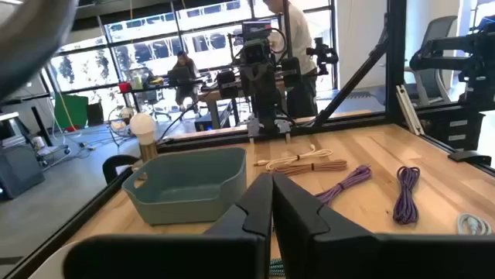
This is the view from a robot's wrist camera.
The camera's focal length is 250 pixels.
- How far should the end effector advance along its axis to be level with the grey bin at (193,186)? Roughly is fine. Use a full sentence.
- For the fingertips to be even with the grey bin at (193,186), the arm must advance 37 centimetres.
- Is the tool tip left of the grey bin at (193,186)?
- No
